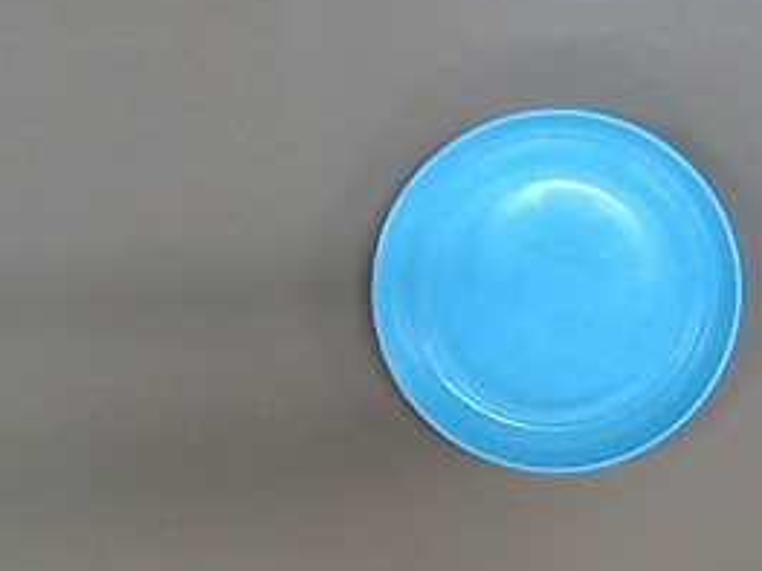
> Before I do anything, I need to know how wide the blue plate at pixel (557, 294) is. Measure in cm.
Something like 19.7 cm.
